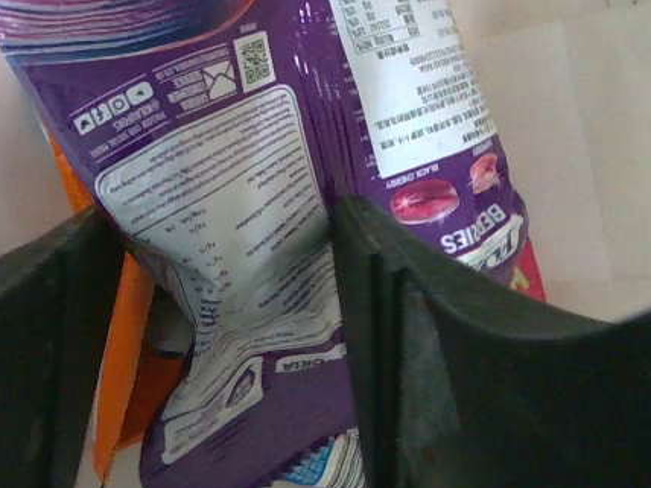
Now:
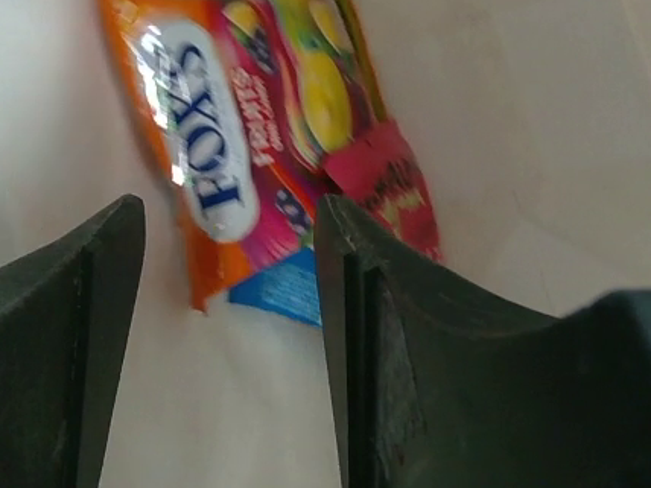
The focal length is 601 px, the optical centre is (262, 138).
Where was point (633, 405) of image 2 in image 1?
on the gripper
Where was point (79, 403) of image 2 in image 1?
on the gripper
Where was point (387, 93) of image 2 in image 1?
hidden
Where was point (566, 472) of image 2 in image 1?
on the gripper
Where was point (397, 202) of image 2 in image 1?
hidden
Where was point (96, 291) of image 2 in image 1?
on the gripper
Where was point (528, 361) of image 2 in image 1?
on the gripper
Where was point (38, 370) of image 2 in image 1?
on the gripper
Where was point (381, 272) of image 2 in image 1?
on the gripper
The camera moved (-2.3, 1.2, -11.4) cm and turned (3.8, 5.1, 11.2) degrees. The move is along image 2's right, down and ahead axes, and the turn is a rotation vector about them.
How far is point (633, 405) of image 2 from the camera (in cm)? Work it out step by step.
Same point in image 1: it moves with the camera, so can't triangulate
Depth ≈ 3.5 cm
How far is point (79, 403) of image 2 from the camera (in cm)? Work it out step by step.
Same point in image 1: it moves with the camera, so can't triangulate
Depth ≈ 8.9 cm
